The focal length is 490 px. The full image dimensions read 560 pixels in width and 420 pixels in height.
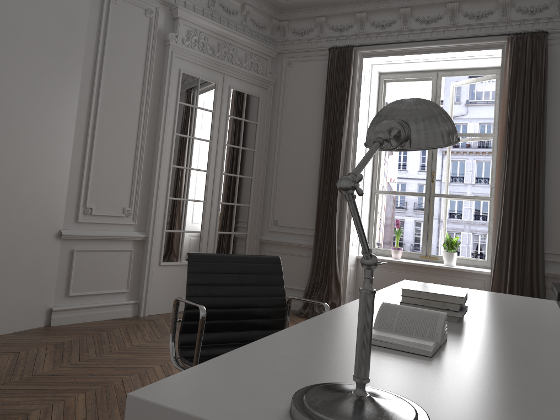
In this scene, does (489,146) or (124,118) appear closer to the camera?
(124,118)

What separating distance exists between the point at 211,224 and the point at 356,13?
297 cm

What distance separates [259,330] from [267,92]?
4.15m

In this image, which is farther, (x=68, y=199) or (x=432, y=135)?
(x=68, y=199)

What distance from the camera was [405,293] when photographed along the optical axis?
2.14 meters

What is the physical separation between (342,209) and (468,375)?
14.1 ft

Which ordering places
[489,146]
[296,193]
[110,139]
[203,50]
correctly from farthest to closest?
[489,146] > [296,193] > [203,50] > [110,139]

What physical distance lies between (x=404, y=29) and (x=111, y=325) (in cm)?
430

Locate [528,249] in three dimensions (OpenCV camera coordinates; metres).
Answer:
(2.35, 0.38, 4.66)

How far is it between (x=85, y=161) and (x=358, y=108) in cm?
302

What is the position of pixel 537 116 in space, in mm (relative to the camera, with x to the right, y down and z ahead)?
(2515, -918, 4706)

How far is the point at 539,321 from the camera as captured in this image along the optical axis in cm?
224

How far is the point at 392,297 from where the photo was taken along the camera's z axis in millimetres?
2535

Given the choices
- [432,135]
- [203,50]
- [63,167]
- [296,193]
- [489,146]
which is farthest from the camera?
[489,146]

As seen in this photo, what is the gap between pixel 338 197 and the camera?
5529 mm

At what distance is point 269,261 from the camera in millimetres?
2366

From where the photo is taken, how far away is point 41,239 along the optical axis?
409 centimetres

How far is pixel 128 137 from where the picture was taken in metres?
4.66

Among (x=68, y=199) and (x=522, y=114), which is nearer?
(x=68, y=199)

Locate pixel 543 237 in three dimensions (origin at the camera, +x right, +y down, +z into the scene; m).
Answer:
(2.52, 0.26, 4.69)

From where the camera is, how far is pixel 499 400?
117 centimetres

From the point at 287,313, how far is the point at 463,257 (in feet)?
13.8

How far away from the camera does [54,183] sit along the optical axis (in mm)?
4141
